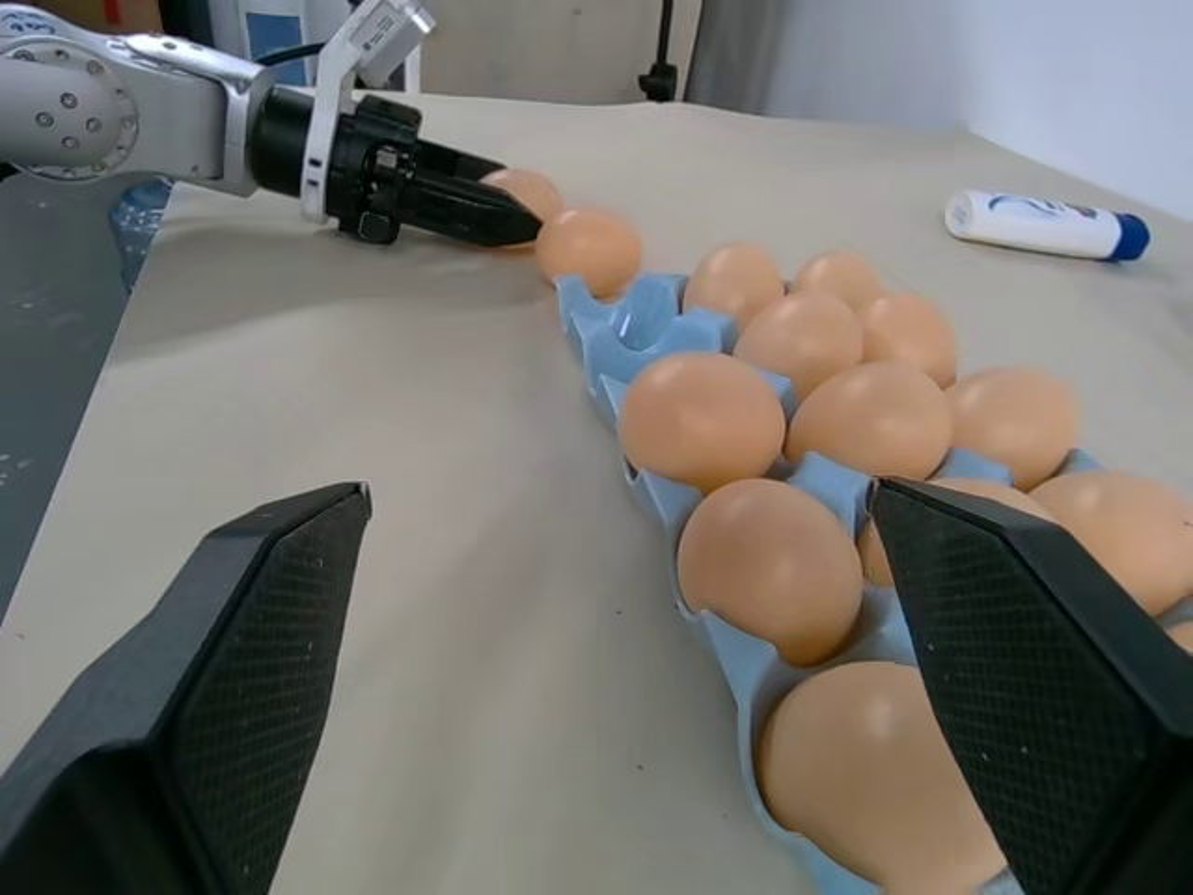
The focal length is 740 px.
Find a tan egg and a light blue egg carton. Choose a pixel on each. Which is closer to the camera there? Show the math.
Tan egg: at (768, 560), depth ≈ 16.5 cm
Light blue egg carton: at (644, 327), depth ≈ 29.9 cm
Compare the depths: 16.5 < 29.9
Closer: tan egg
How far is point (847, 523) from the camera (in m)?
0.190
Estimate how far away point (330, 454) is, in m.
0.234
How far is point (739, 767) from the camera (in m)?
0.164
